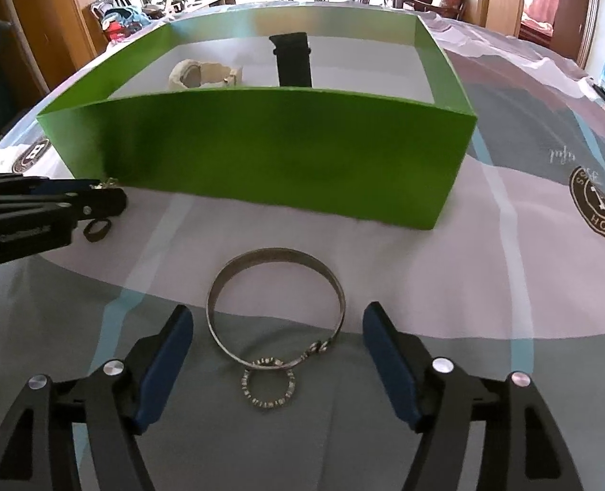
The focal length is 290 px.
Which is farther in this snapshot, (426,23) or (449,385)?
(426,23)

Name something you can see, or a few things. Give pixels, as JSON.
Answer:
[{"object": "small studded silver ring", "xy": [267, 387]}, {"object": "thin silver metal bangle", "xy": [277, 304]}]

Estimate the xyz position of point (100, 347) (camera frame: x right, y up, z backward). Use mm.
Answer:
(-102, -54, -119)

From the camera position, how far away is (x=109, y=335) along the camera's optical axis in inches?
4.82

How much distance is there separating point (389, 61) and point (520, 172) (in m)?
0.166

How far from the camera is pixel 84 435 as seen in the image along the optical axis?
90 millimetres

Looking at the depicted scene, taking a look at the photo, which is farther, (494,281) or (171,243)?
(171,243)

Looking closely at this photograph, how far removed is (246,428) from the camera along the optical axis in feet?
0.331

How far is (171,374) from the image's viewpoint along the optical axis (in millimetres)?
84

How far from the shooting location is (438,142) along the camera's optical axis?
0.106 m

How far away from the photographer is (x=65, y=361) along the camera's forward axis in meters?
0.111

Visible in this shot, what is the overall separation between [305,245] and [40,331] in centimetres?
17.2

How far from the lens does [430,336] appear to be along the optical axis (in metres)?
0.119

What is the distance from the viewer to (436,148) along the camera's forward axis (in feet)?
0.356

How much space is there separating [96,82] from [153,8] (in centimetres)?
352.5

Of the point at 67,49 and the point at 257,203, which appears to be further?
the point at 67,49

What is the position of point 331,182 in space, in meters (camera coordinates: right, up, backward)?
(0.014, 0.030, -0.140)

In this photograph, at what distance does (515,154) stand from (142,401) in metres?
0.281
